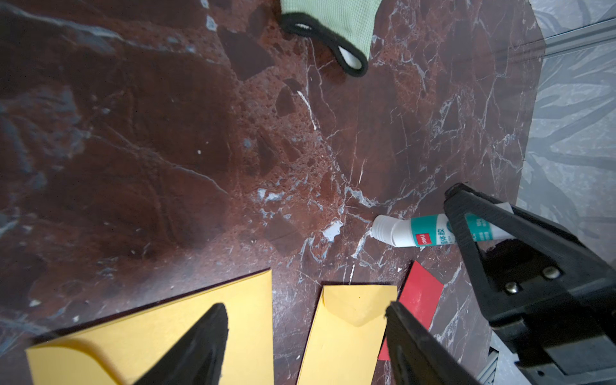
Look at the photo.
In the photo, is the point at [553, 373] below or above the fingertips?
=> below
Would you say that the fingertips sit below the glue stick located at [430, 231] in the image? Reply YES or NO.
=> YES
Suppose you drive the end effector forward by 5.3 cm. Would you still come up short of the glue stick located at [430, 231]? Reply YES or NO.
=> YES
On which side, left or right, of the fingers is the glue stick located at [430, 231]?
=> right
